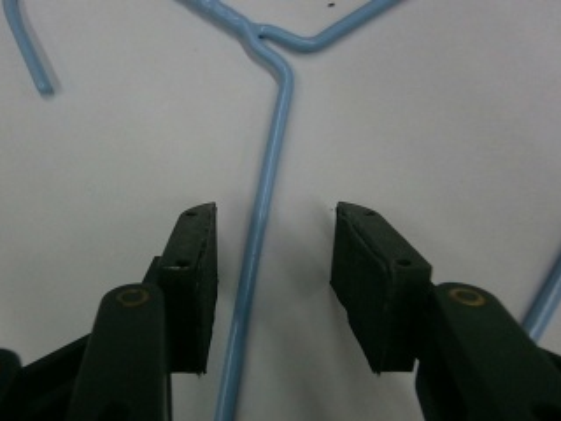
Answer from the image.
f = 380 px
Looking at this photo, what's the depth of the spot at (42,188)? 11.0 cm
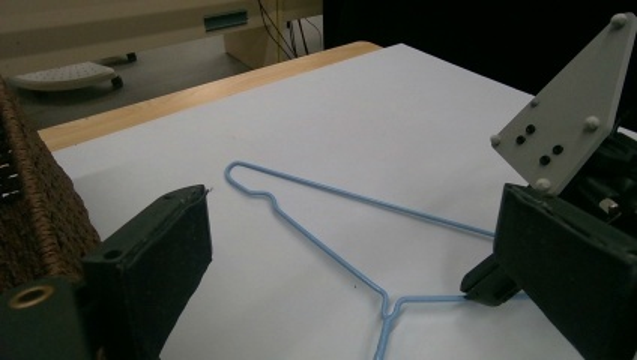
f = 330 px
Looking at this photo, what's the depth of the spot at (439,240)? 29.5 cm
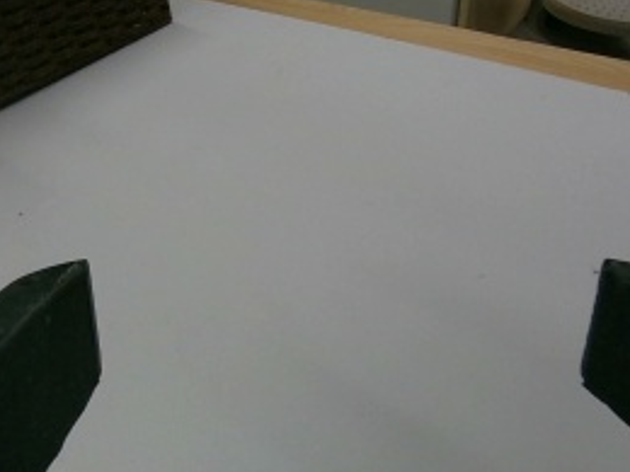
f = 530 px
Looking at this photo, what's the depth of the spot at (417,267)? 27.3 cm
